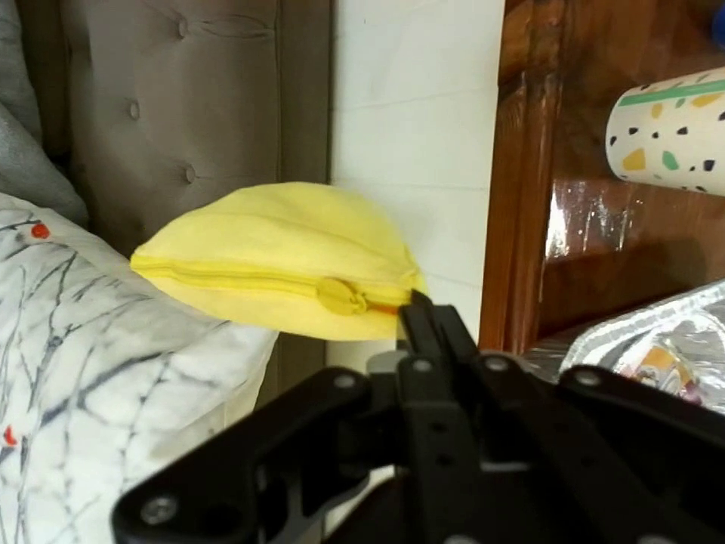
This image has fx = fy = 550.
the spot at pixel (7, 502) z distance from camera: 49 centimeters
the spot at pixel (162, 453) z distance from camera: 43 centimeters
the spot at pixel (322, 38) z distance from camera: 57 centimeters
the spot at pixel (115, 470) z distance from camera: 43 centimeters
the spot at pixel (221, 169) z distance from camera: 60 centimeters
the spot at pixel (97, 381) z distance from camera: 45 centimeters
